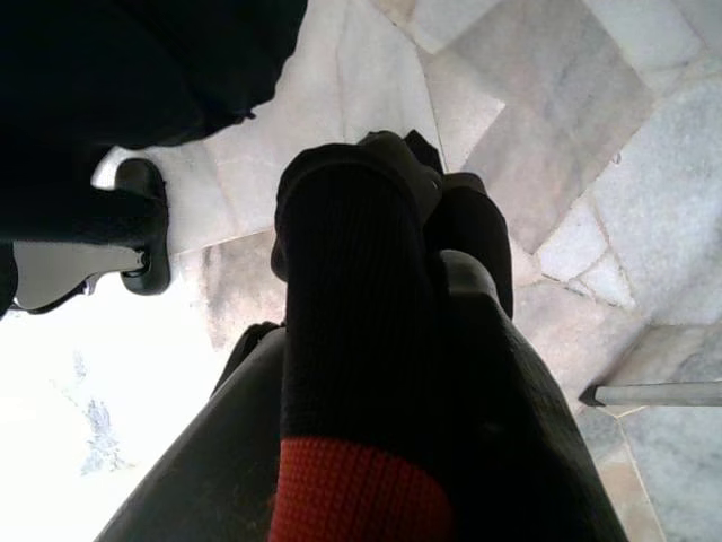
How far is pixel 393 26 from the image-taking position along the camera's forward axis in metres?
0.586

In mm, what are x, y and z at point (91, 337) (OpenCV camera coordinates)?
(-404, 111, 688)

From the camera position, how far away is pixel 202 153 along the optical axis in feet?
2.015

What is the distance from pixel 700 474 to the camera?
27.16 inches

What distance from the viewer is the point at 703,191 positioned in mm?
617

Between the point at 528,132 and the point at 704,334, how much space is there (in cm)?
38.8

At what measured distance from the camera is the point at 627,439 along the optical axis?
0.688m

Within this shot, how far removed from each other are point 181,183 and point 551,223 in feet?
1.680

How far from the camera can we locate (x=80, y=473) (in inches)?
29.86

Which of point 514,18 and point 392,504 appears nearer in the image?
point 392,504

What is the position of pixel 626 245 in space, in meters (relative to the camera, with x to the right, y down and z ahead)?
(0.373, -0.025, 0.635)

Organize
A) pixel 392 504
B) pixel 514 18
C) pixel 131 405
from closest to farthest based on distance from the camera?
pixel 392 504, pixel 514 18, pixel 131 405

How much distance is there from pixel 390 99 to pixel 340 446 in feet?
1.941

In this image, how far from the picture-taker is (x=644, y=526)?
718mm

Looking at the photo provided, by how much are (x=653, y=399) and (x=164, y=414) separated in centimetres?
68.9

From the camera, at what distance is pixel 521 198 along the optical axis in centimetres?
62.9

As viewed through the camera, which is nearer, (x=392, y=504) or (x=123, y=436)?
(x=392, y=504)

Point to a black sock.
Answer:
[349,340]
